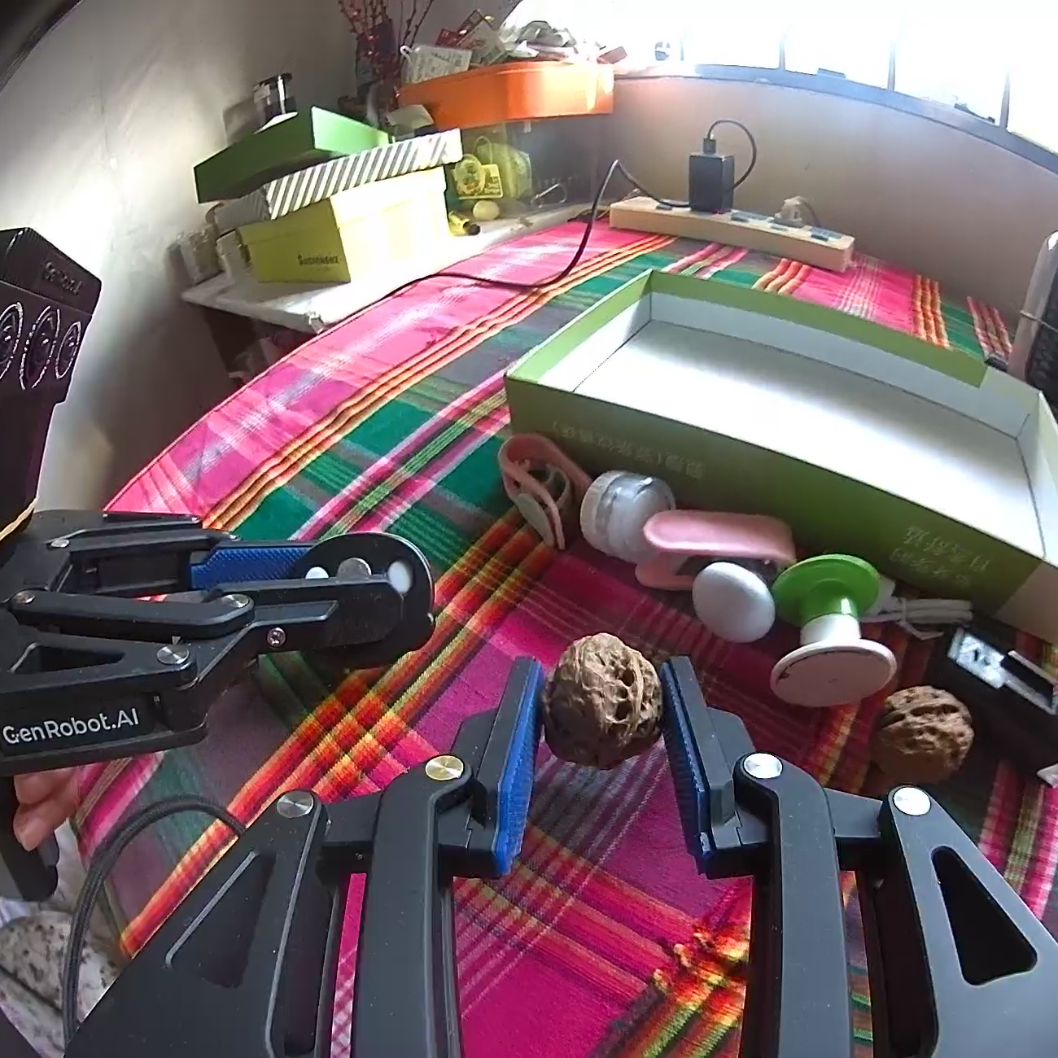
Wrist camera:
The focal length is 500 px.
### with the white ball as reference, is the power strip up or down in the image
up

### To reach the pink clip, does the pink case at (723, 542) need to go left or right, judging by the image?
left

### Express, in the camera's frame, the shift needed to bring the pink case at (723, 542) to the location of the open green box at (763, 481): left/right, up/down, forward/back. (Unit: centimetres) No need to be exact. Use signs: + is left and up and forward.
-2, 2, 1

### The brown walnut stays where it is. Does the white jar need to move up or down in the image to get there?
down

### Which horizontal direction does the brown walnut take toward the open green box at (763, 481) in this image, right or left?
right

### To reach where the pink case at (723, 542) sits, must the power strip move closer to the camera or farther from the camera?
closer

